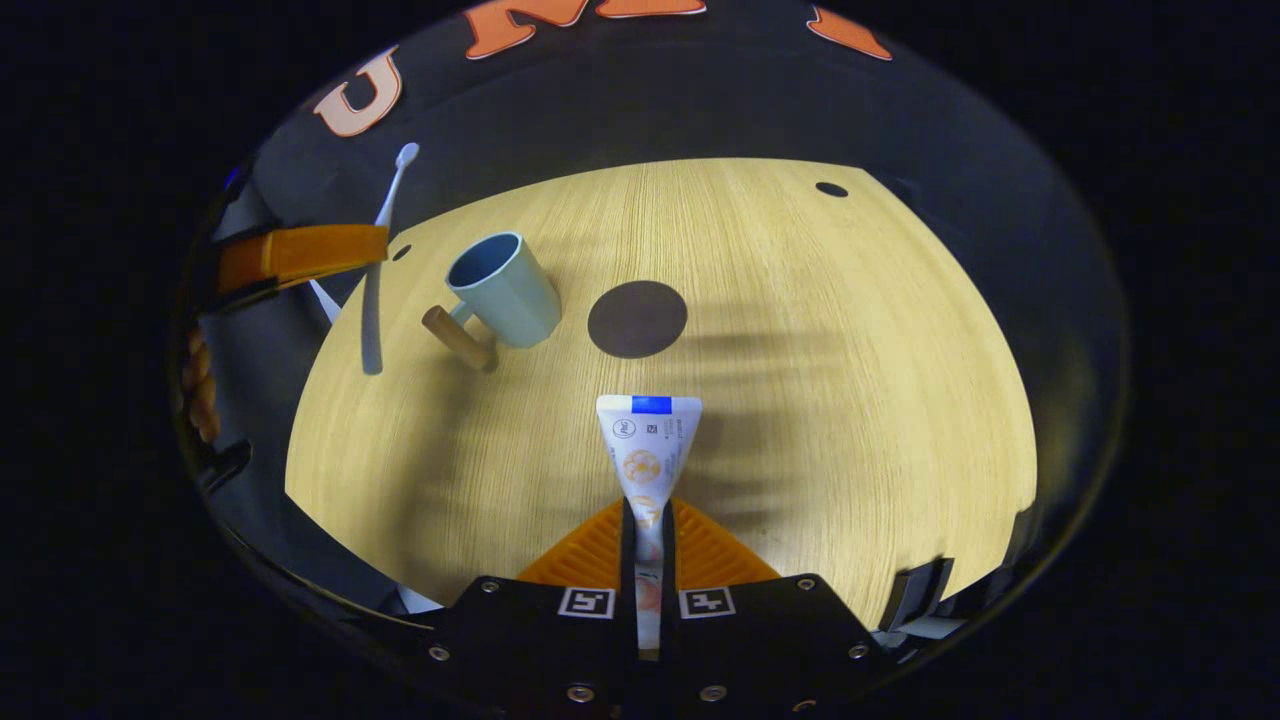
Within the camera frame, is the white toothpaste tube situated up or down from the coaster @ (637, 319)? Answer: down
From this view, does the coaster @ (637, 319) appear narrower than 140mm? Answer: yes
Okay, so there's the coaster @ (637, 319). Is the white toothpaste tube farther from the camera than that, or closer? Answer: closer
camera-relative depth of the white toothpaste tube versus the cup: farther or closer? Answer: closer
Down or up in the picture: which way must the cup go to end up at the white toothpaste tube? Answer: down
